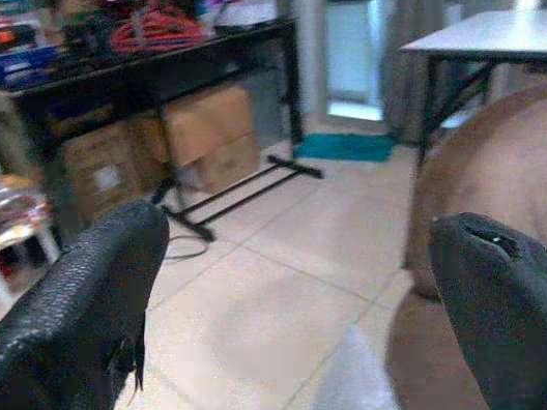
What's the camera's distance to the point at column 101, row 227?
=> Estimated at 3.2 in.
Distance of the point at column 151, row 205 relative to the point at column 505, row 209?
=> Straight line: 28.9 in.
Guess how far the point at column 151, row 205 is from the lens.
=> 3.7 in.
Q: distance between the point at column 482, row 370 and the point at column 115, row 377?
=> 2.7 in or so.
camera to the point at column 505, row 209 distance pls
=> About 27.6 in.
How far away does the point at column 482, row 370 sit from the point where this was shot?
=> It's 3.3 in away.
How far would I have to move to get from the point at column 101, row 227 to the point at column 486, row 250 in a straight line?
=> 2.9 in or so.
